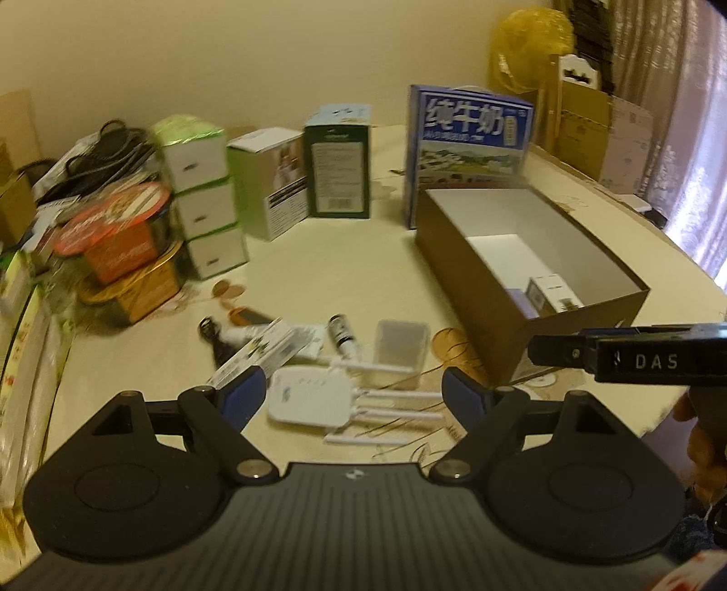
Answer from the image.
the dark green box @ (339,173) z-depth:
64.2 centimeters
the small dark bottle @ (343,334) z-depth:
42.8 centimeters
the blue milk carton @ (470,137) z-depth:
54.3 centimeters
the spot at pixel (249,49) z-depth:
94.0 centimeters
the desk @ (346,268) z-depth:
57.1 centimeters
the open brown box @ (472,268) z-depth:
41.2 centimeters
